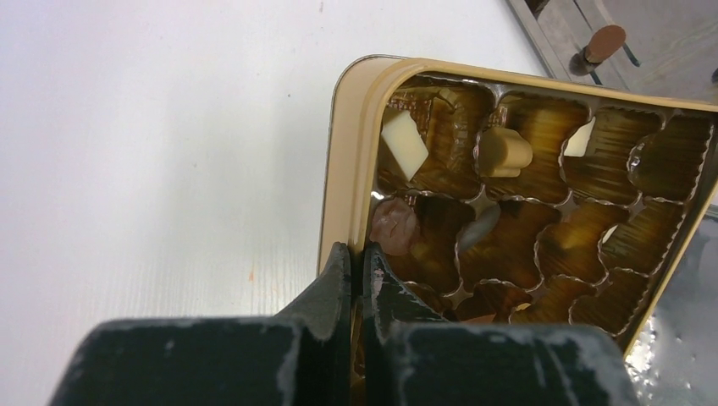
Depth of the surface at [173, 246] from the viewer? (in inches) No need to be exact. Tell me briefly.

Close to 11 inches.

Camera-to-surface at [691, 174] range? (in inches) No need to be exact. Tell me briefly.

Depth: 7 inches.

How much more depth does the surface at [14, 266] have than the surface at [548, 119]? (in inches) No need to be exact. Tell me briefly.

By about 4 inches.

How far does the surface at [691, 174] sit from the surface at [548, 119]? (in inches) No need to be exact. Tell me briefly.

About 3 inches.

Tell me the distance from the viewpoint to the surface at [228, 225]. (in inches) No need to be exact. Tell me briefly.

It's about 11 inches away.

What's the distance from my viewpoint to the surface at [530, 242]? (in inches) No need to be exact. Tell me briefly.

Somewhere near 8 inches.

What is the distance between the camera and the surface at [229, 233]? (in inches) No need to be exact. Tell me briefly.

11 inches from the camera.

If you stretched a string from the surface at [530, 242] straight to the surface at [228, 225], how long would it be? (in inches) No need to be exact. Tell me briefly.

It comes to 9 inches.

